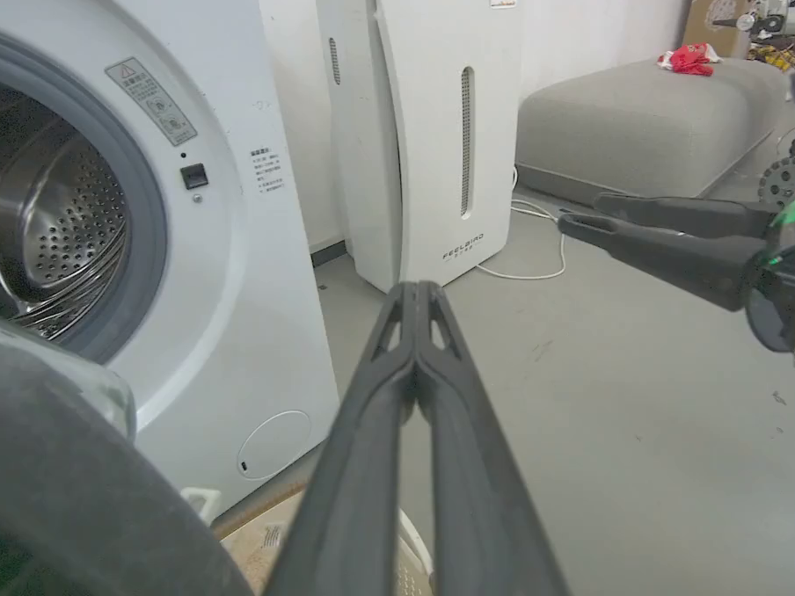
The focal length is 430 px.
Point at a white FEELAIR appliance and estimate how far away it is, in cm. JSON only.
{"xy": [418, 21], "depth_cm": 69.7}
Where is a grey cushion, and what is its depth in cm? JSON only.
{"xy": [641, 131], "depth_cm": 114.9}
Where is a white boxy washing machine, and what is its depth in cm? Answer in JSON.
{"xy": [82, 201], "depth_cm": 64.0}
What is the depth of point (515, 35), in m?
0.851
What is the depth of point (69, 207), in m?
0.641
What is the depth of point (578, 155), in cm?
131.0
